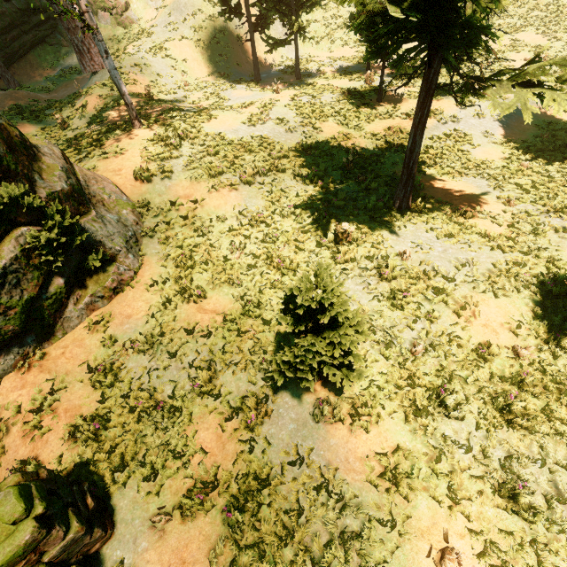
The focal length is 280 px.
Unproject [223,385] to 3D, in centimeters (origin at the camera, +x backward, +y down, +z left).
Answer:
(-691, 249, 146)

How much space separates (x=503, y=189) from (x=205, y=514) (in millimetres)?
14628

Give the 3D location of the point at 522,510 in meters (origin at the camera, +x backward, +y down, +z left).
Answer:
(-4.79, 3.84, -4.04)

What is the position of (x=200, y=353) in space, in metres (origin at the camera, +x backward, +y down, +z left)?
(-7.54, 1.85, 2.20)

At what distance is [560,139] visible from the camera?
14.6 metres

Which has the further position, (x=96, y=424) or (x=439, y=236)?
(x=439, y=236)

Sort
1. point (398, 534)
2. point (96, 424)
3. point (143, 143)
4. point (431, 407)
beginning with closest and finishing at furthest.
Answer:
point (398, 534) < point (431, 407) < point (96, 424) < point (143, 143)

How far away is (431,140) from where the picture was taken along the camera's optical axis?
1470cm

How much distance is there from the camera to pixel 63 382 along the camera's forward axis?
7.24 m

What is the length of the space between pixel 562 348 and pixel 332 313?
5.96 m

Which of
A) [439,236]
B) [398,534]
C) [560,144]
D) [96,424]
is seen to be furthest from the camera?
[560,144]

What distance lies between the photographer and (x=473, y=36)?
228 inches

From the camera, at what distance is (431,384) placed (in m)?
6.34

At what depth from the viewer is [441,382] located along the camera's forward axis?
6.38 m

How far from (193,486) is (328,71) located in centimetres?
2706

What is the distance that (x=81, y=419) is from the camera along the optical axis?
20.5ft

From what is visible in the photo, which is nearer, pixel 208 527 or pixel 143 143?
pixel 208 527

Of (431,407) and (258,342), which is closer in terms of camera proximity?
(431,407)

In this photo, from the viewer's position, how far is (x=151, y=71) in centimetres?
2077

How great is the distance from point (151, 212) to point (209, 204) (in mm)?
2185

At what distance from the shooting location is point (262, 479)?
5.46 m

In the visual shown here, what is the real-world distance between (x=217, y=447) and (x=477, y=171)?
49.1 ft

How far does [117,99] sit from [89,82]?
7.70 meters
